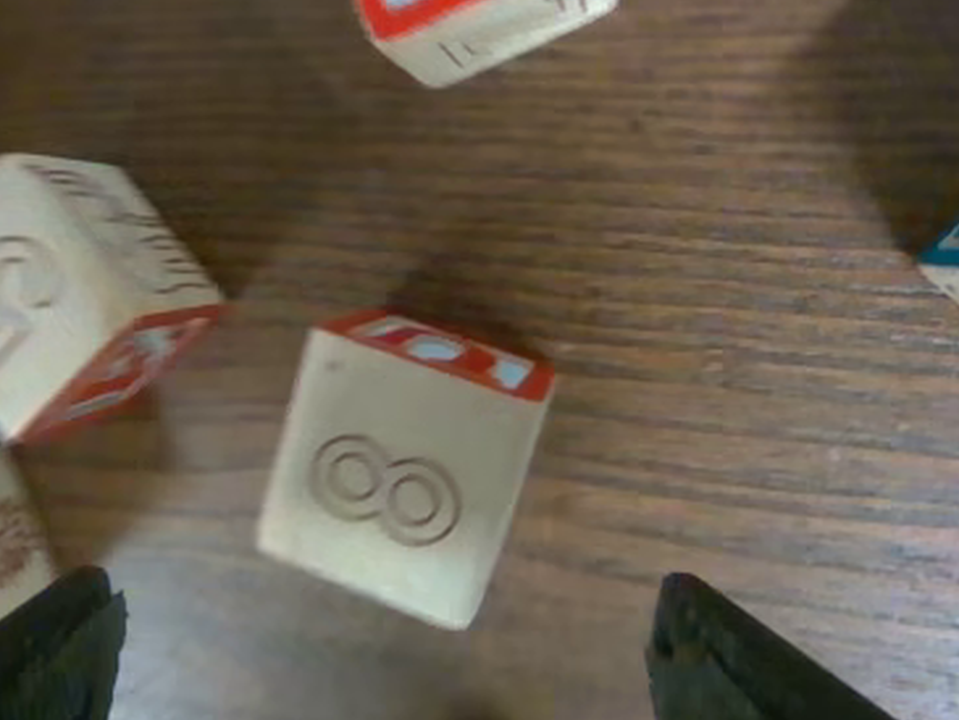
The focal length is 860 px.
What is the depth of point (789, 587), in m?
0.125
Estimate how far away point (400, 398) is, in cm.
10.7
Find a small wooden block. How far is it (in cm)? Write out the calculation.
Pixel: (419, 408)
Edges: (288, 428), (512, 501)
Span in the image = sqrt((512 - 288)^2 + (501 - 428)^2) = 236 px
True span: about 3.0 cm
Distance from the camera = focal length * true span / span in the image = 860 * 3.0 / 236 = 10.9 cm
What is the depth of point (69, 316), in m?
0.122
